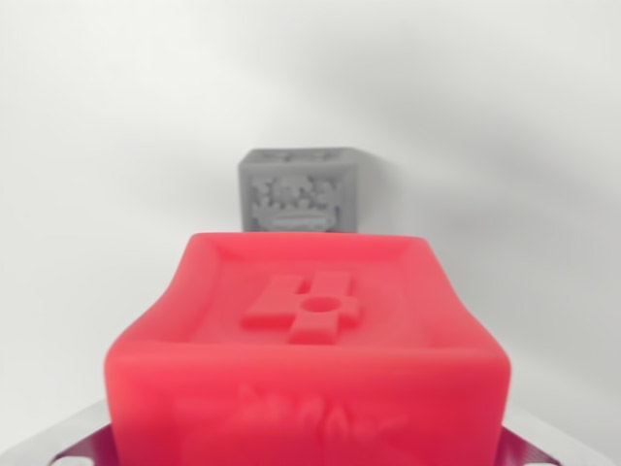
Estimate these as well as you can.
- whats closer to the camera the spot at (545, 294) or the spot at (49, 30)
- the spot at (49, 30)
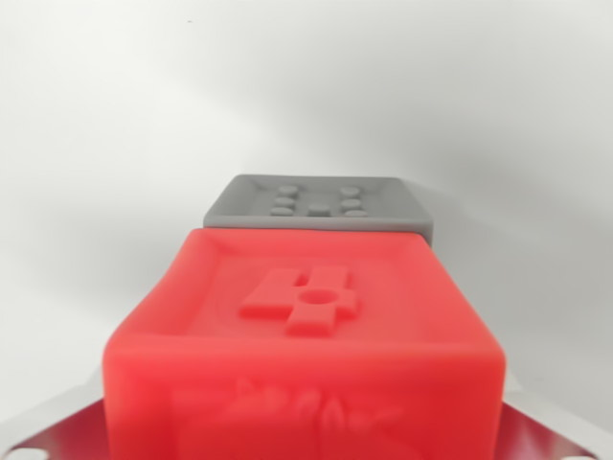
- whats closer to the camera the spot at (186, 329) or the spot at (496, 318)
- the spot at (186, 329)
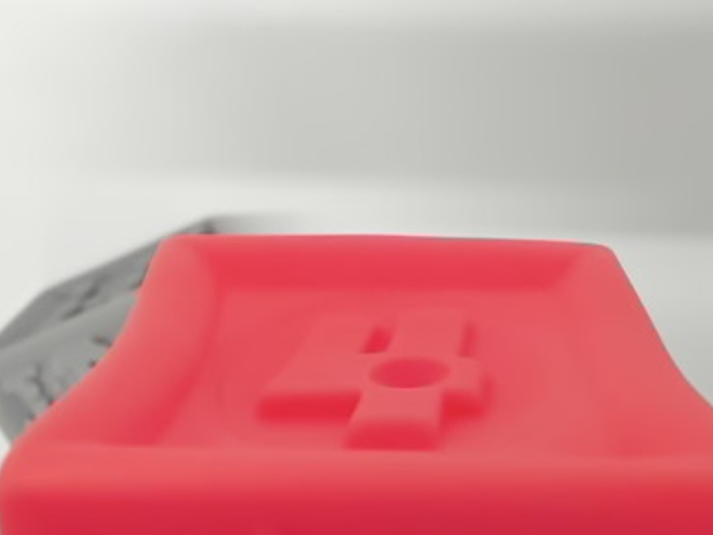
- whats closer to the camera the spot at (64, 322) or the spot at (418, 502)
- the spot at (418, 502)
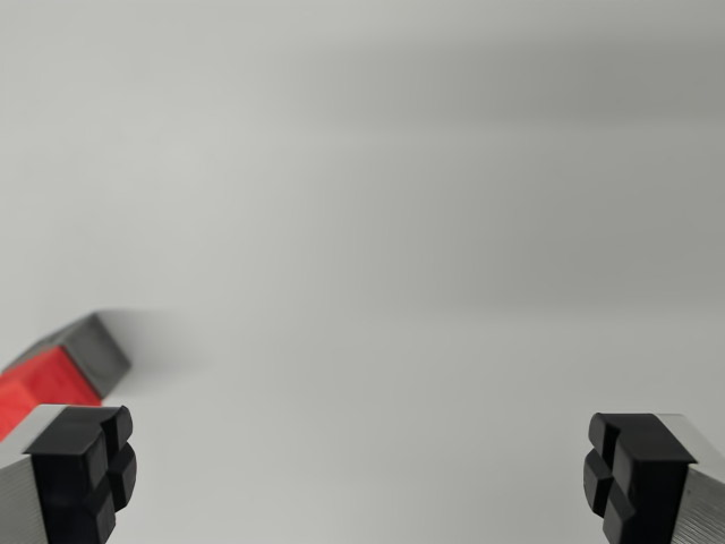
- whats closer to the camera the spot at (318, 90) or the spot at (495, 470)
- the spot at (318, 90)
